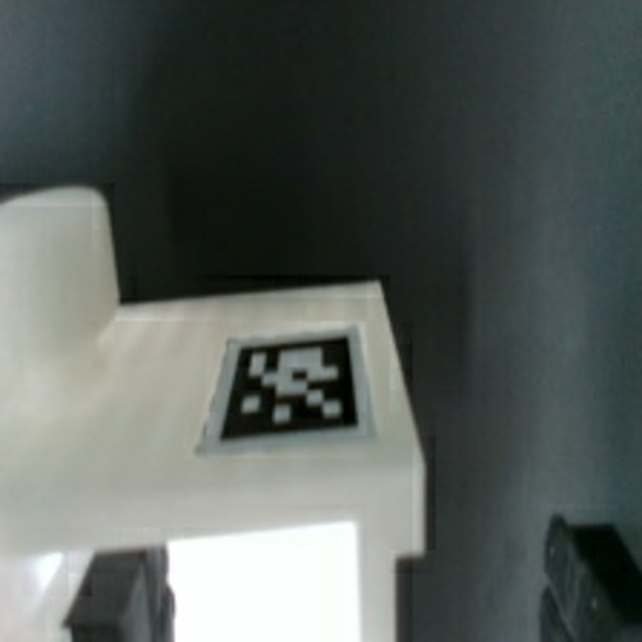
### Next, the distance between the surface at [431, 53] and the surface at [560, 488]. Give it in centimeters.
approx. 6.7 cm

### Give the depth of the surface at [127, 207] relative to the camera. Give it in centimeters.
approx. 9.5 cm

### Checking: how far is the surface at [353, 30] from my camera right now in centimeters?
approx. 8.9 cm

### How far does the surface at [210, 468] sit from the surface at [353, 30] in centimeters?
approx. 5.6 cm

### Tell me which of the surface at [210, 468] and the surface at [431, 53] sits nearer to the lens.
the surface at [210, 468]

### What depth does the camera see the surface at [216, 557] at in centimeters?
approx. 11.1 cm

